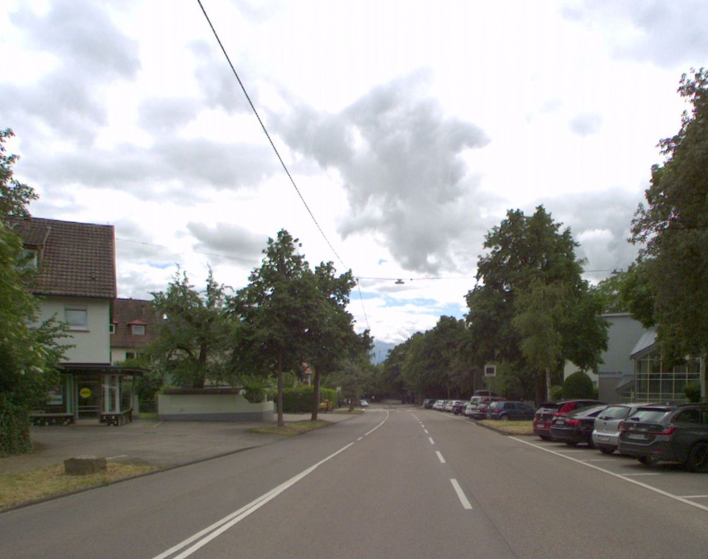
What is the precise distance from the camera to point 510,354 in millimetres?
42754

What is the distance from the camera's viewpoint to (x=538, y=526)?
607cm

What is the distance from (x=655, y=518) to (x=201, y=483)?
810cm

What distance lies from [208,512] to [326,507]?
1669 mm

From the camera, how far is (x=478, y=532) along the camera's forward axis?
589 cm

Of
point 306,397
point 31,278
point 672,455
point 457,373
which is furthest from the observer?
point 457,373

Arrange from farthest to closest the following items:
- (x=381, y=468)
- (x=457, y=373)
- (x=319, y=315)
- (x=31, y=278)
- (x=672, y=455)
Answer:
1. (x=457, y=373)
2. (x=319, y=315)
3. (x=31, y=278)
4. (x=381, y=468)
5. (x=672, y=455)

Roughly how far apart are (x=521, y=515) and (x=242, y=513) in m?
3.79

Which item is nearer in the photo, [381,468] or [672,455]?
[672,455]

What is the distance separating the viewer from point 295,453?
16719 millimetres

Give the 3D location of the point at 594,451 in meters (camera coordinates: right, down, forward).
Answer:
(6.98, 4.79, 15.10)

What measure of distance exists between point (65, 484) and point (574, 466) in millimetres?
10239

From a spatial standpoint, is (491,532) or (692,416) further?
(692,416)

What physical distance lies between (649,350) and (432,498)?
134ft

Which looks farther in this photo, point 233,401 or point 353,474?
point 233,401

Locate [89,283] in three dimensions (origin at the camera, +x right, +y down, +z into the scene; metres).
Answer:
(-12.62, 0.39, 29.10)

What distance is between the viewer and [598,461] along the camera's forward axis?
12.6m

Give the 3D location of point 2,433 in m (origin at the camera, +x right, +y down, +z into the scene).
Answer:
(-8.84, 3.89, 14.69)

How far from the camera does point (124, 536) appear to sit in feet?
21.3

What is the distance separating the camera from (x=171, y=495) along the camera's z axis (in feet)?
30.5

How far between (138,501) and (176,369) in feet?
100

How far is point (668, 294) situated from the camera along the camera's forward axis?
14.2 metres

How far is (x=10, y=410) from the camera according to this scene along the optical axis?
15.3 meters
